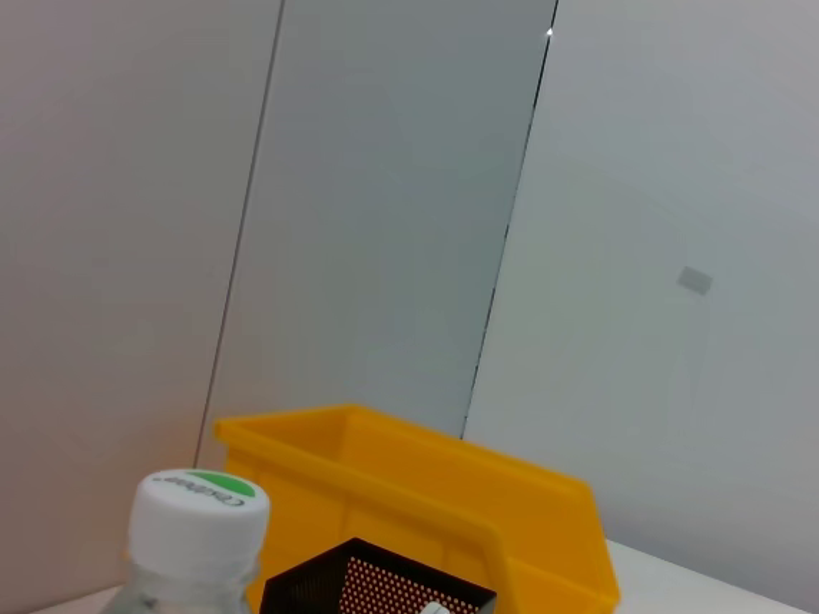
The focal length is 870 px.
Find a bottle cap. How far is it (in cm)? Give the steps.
Position in the image: (198, 520)
Endpoints: (132, 514), (264, 536)
Apparent size = √((264 - 132)² + (536 - 514)²) = 134 px
Actual size ≈ 3.1 cm
Distance from the camera = focal length · actual size / apparent size = 870 · 3.1 / 134 = 20.1 cm
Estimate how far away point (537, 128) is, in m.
0.925
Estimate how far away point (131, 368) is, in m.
0.508
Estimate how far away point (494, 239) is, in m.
0.906
